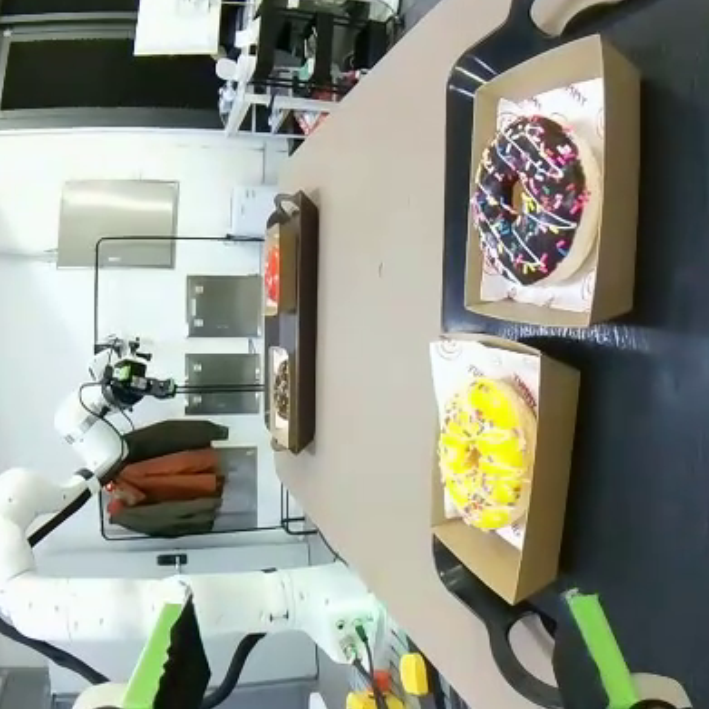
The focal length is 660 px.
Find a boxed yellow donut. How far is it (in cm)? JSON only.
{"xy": [505, 398], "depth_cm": 37.5}
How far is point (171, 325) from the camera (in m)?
4.115
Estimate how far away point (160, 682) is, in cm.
10.9
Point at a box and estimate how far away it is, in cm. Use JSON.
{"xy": [599, 292], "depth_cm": 28.8}
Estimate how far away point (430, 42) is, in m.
0.527
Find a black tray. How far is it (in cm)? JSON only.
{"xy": [682, 378], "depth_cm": 27.6}
